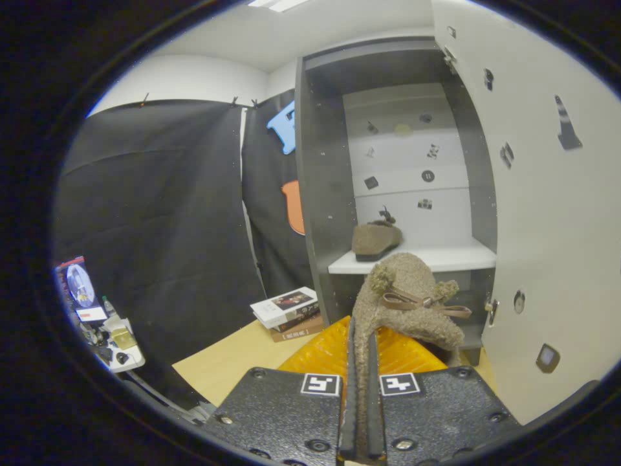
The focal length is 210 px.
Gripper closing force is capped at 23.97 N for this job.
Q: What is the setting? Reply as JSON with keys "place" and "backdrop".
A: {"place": "indoor room", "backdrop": "black curtains"}
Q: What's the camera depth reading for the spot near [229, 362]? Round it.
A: around 20 in
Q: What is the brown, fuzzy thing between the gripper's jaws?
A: It looks like a soft plush toy with a ribbon bow.
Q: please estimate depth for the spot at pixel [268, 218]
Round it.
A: around 42 in
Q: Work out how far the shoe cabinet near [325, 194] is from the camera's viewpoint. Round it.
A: around 17 in
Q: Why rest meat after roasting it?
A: Resting lets the juices settle so the meat stays moist when it is cut.
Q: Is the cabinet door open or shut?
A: The cabinet door is open.
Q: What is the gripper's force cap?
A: 23.97 N
